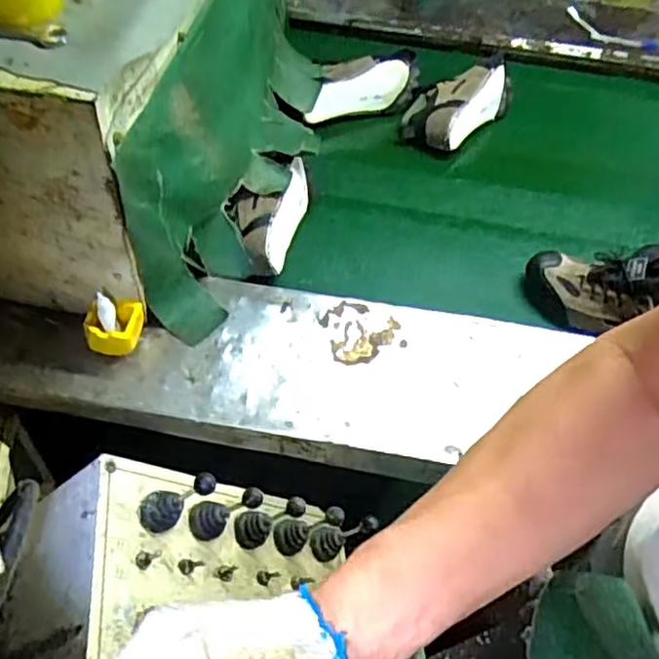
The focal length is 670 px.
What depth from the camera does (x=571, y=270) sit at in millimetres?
1016

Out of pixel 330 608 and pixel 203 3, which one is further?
pixel 203 3

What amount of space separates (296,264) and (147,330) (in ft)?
0.88

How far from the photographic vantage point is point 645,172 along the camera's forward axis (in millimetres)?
1244

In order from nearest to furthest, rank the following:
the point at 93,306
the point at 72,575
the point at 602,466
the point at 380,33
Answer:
the point at 602,466 → the point at 72,575 → the point at 93,306 → the point at 380,33

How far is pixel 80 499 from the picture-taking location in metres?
0.66

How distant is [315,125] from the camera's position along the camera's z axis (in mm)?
1206

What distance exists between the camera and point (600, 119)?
1319mm

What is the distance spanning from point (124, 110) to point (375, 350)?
43.0cm

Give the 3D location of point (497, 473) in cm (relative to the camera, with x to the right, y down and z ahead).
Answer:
(9.4, 8.0, 37.4)

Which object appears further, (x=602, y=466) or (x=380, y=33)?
(x=380, y=33)

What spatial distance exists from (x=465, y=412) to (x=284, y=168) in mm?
466

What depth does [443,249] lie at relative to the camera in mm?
1113

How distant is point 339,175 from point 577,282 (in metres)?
0.43

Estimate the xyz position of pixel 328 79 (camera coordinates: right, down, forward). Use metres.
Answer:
(-0.003, -0.449, 1.200)

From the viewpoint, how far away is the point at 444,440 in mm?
836

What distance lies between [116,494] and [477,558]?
41.2 centimetres

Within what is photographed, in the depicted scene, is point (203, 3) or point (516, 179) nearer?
point (203, 3)

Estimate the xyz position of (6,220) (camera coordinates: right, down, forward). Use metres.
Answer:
(-0.369, -0.124, 0.763)

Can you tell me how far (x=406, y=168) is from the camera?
3.914 feet

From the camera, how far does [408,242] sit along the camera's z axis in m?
1.11

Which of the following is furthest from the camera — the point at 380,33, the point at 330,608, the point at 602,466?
the point at 380,33

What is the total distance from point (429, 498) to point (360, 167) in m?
0.88
